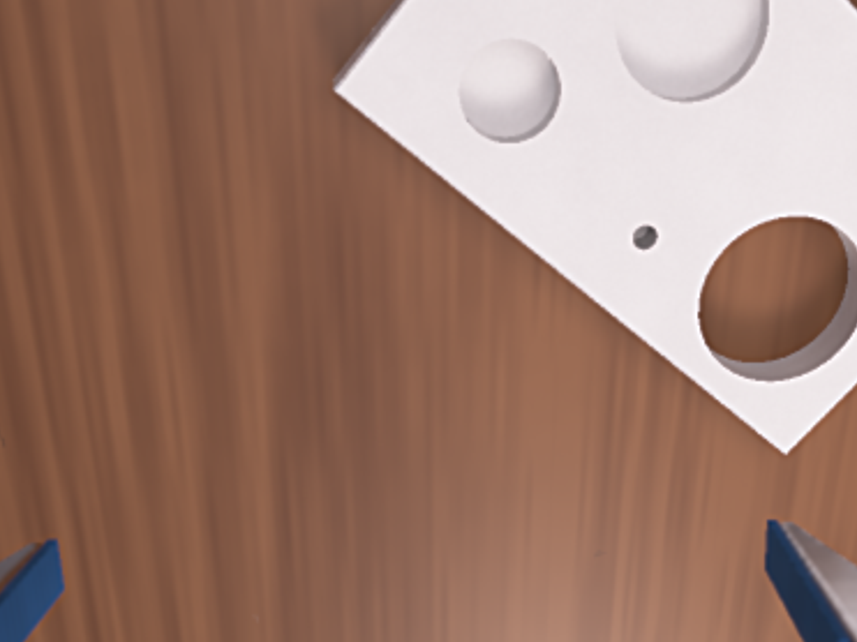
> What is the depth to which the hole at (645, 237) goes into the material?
about 7 millimetres
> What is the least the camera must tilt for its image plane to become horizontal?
about 22 deg
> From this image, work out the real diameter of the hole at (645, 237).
about 5 millimetres
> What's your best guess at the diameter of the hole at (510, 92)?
about 18 millimetres
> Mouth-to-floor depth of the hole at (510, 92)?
about 5 millimetres
